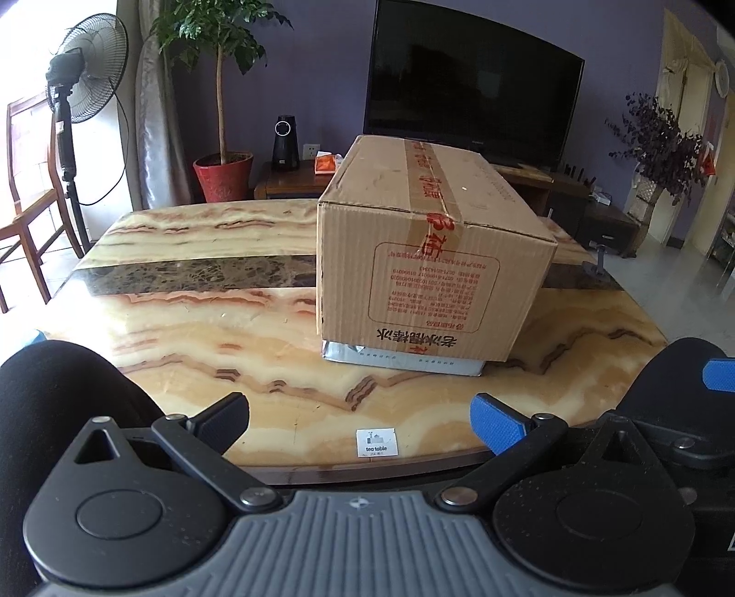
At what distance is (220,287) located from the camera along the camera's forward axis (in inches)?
20.89

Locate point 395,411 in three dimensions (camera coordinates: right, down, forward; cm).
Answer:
(4.1, 10.7, 38.2)

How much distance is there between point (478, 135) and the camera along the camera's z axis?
4.457ft

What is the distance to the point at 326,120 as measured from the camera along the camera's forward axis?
147.5 centimetres

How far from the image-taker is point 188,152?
1357 millimetres

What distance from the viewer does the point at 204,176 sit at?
1172 millimetres

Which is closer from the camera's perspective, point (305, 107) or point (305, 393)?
point (305, 393)

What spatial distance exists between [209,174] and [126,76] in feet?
1.963

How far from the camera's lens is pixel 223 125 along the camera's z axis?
1108mm

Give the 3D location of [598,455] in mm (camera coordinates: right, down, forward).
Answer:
(61, 35, 66)

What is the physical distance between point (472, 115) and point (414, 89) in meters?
0.300

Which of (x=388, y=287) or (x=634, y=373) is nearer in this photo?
(x=388, y=287)

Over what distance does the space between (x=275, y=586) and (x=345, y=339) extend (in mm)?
323

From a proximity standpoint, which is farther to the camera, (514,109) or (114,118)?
(514,109)

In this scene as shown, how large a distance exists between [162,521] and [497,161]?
170.2 centimetres

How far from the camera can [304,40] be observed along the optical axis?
1.175 m

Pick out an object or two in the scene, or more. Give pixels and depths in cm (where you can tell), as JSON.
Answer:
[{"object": "potted plant", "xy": [223, 175], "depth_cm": 117.3}, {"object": "TV", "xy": [473, 92], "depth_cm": 120.8}, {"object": "flat grey-white packet", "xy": [400, 361]}, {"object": "standing fan", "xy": [87, 69]}, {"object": "brown cardboard box", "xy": [427, 257], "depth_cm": 28.9}, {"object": "marble tea table", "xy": [207, 331], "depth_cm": 45.2}]

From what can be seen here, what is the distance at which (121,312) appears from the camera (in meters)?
0.462
